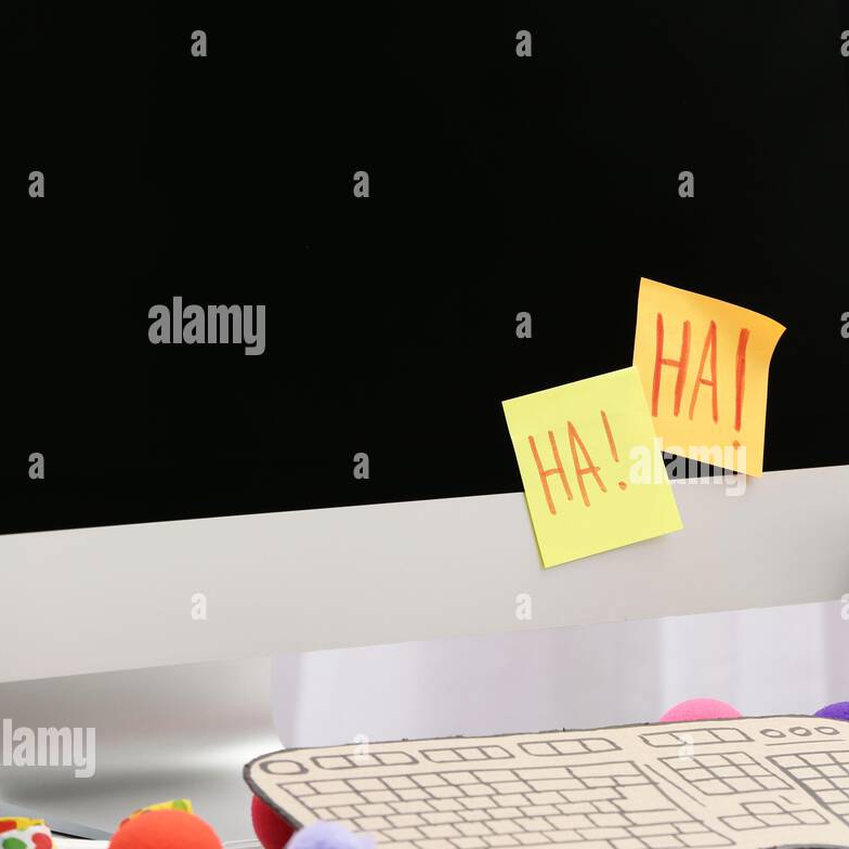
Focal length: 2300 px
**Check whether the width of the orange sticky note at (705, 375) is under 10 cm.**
yes

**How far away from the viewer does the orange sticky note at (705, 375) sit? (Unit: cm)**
98.8 cm

